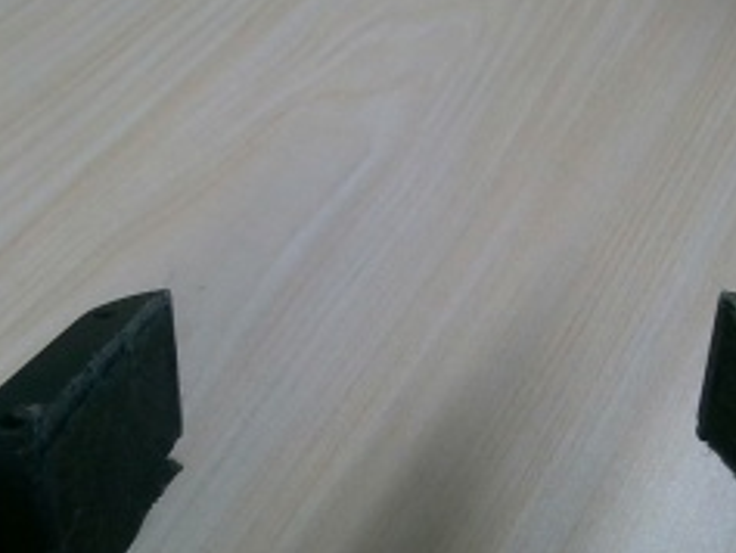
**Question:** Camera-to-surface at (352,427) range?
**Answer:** approx. 0.153 m

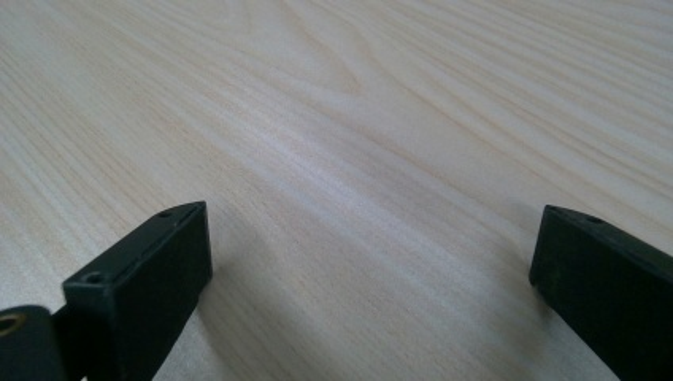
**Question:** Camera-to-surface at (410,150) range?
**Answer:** approx. 0.115 m

